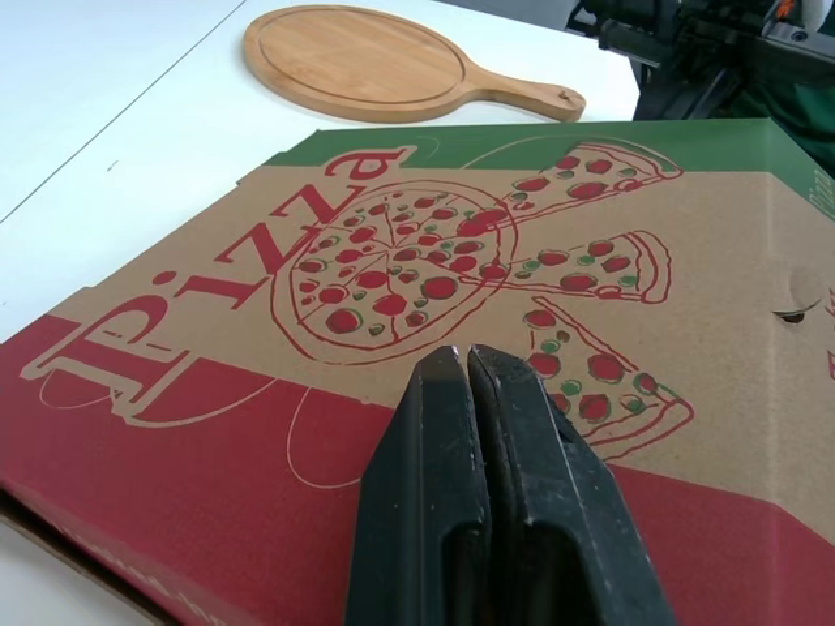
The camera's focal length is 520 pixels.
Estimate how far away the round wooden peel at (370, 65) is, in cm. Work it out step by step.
True size ≈ 27.2 cm
Endpoints: (244, 43), (584, 105)
Size in pixels = √((584 - 244)² + (105 - 43)²) = 346 px
Distance = focal length × true size / size in pixels = 520 × 27.2 / 346 = 40.9 cm
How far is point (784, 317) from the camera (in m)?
0.111
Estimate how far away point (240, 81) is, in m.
0.376
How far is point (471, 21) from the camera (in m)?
0.546
